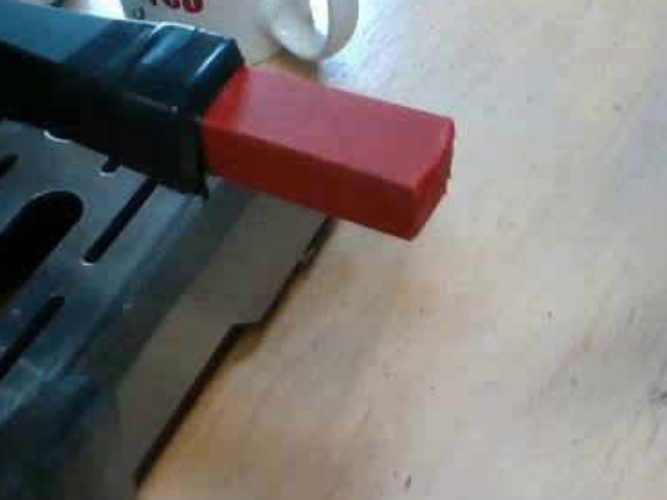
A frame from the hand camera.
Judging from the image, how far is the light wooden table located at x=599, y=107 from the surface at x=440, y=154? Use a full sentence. In the real scene, the light wooden table located at x=599, y=107 and the surface at x=440, y=154 are separated by 24.3 cm, point to point.
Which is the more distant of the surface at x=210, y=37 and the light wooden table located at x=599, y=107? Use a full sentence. Of the surface at x=210, y=37 and the light wooden table located at x=599, y=107, the one farther from the camera is the light wooden table located at x=599, y=107.
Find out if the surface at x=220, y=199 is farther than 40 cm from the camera Nope.
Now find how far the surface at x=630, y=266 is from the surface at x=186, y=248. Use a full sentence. The vector from the surface at x=186, y=248 to the surface at x=630, y=266 has a length of 15.3 cm.
